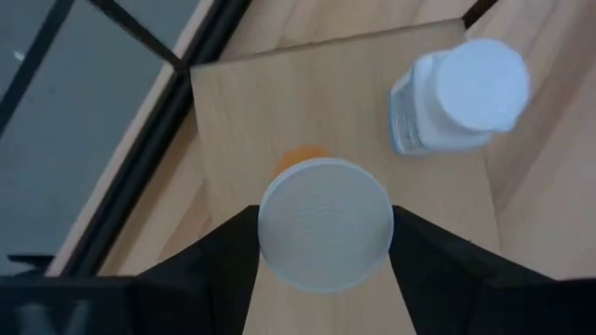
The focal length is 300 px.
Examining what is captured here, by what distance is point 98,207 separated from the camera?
0.830ft

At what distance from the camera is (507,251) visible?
0.24m

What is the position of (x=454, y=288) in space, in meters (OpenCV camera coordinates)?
(0.035, 0.027, 0.068)

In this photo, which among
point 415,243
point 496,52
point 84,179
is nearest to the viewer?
point 415,243

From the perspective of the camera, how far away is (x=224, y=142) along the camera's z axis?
0.21 meters

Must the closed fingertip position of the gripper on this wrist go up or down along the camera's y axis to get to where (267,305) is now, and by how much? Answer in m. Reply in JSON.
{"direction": "down", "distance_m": 0.076}

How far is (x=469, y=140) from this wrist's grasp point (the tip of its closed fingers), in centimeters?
8.0

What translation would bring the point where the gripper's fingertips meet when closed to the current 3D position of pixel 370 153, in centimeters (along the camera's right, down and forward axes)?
(3.8, -3.1, 9.9)

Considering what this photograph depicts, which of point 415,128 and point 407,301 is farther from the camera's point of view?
point 415,128

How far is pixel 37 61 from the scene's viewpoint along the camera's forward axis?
3.876 ft

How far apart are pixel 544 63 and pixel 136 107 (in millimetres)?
1246

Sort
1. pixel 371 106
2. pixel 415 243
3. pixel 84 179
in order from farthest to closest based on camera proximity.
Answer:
pixel 84 179, pixel 371 106, pixel 415 243

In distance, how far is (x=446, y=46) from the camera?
20.7cm

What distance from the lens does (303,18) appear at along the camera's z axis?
257mm

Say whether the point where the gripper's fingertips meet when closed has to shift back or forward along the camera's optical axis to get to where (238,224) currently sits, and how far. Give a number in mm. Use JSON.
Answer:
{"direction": "back", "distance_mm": 24}

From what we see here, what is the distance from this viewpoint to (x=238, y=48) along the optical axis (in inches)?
10.25

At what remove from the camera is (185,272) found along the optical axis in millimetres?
60

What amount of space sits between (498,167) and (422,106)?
14.9 cm

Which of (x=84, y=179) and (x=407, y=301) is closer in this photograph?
(x=407, y=301)

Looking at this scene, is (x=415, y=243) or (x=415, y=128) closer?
(x=415, y=243)

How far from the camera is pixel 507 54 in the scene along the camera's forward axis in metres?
0.12

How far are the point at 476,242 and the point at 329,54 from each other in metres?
0.17

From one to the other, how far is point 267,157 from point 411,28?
135 millimetres

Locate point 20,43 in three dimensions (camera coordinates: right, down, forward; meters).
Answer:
(-1.110, -0.505, 1.186)

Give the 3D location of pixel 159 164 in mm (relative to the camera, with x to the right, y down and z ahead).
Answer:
(-122, -5, 261)

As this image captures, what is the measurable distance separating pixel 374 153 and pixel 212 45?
16.3 centimetres

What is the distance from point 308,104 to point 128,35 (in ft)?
4.14
